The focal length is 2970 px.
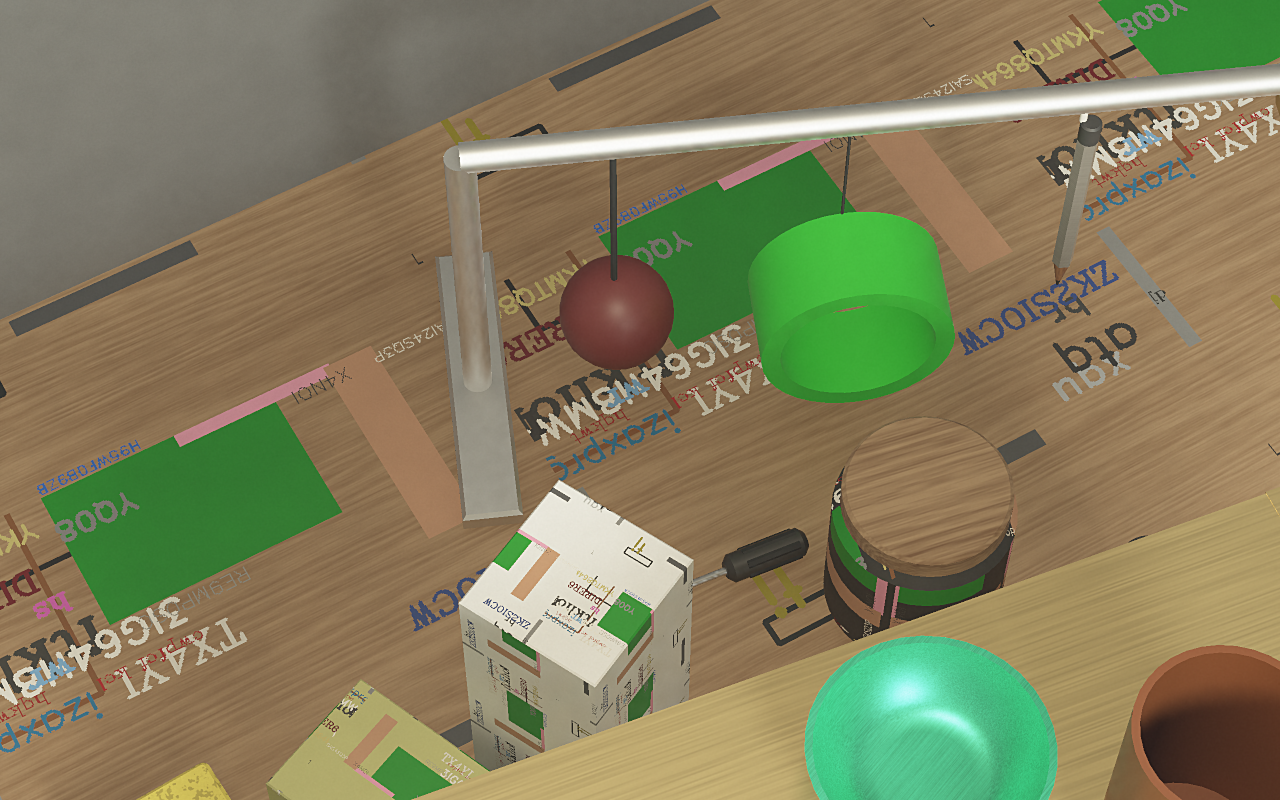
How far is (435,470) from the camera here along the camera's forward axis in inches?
58.71

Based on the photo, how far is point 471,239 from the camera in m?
1.390

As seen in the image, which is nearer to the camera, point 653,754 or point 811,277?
point 653,754

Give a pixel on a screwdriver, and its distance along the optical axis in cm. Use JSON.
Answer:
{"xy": [760, 556], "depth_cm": 144.8}

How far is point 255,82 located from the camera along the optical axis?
59.06 inches

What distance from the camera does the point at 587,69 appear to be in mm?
1628

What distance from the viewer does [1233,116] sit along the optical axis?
1612mm

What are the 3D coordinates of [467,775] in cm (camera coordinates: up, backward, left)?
(-16.7, -131.8, 7.7)

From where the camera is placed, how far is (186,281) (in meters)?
1.552

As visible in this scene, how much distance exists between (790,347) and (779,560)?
0.105 metres

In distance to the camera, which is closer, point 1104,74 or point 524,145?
point 524,145

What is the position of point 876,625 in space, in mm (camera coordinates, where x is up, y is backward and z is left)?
(-107, -1406, -112)

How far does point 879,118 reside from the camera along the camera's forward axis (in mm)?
1354

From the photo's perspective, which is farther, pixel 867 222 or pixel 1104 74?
pixel 1104 74

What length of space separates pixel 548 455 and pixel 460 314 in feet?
0.311

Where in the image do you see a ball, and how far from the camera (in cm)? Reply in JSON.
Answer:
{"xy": [616, 313], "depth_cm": 143.9}

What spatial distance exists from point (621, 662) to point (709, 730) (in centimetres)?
10.3

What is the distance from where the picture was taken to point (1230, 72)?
1.366 m

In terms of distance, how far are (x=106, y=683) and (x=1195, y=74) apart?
0.589 meters
